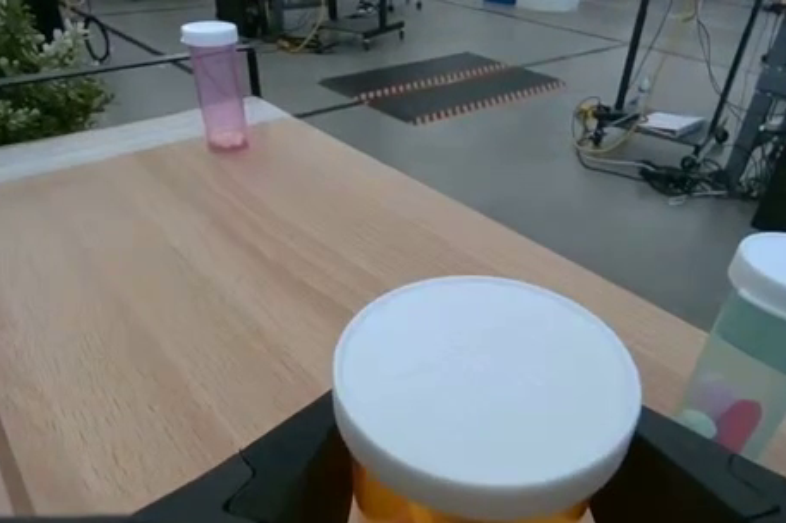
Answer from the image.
Input: Which direction, left or right, should a viewer glance to move from the orange medicine bottle near (485, 429) over to the pale green bottle near (761, 344) in this picture? Answer in JSON.
Output: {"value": "right"}
Input: Suppose the pale green bottle near (761, 344) stays put and the orange medicine bottle near (485, 429) is blown toward it. Would the orange medicine bottle near (485, 429) drift to the right in the photo? Answer in JSON.
Output: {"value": "yes"}
Input: Relative to the pale green bottle near (761, 344), does the orange medicine bottle near (485, 429) belong to the background or the foreground of the shot? Answer in JSON.
Output: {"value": "the foreground"}
